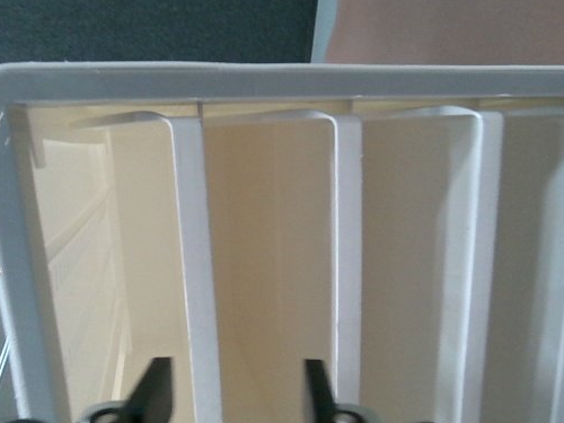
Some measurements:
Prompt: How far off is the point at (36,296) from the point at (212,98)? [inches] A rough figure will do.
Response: ~4 inches

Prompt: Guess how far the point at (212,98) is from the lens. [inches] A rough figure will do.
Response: ~6 inches

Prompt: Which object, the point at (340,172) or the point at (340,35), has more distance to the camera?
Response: the point at (340,35)

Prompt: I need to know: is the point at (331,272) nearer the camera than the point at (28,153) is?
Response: no

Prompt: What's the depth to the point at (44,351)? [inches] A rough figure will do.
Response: ~6 inches

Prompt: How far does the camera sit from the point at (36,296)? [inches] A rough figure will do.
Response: ~6 inches

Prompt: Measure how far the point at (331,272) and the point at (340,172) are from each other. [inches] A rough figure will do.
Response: ~2 inches

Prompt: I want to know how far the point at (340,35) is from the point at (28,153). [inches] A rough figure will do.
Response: ~19 inches

